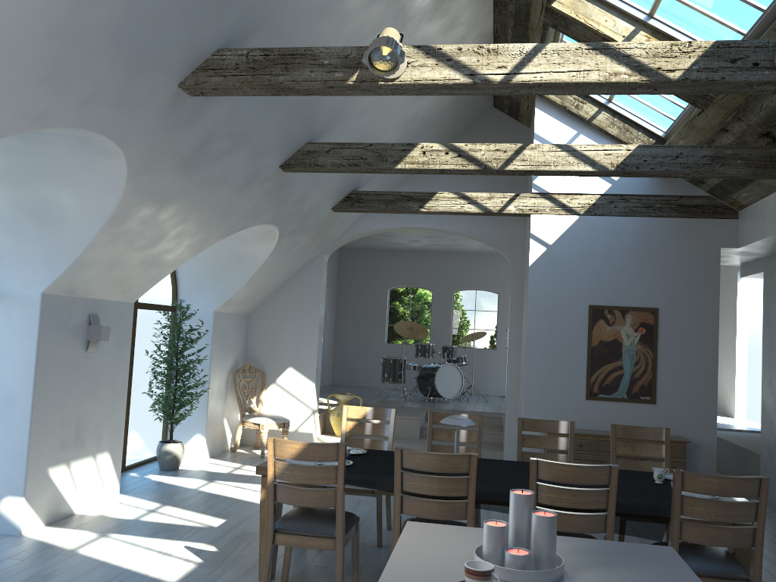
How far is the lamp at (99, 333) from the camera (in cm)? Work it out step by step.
Edge pixels: (94, 313), (92, 352)
Real span ≈ 33.3 cm
Apparent span = √((94 − 92)² + (352 − 313)²) = 39 px
Focal length ≈ 670 px
Distance = focal length × real span ÷ apparent span = 670 × 33.3 ÷ 39 = 572.1 cm
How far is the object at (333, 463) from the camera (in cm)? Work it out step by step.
Edge pixels: (315, 462), (353, 462)
Real span ≈ 25.8 cm
Apparent span = 353 − 315 = 38 px
Distance = focal length × real span ÷ apparent span = 670 × 25.8 ÷ 38 = 454.9 cm
